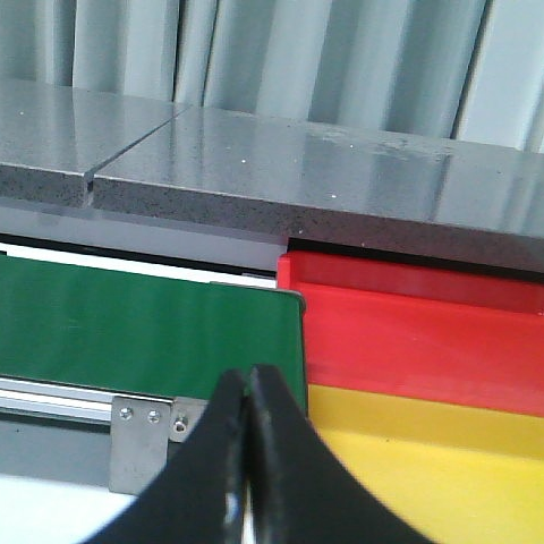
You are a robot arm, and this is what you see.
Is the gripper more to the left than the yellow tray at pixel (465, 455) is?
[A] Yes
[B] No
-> [A]
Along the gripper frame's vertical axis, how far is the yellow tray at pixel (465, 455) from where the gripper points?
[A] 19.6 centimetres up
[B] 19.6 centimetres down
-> [B]
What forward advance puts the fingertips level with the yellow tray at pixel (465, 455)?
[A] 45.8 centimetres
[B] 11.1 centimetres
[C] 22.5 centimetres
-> [C]
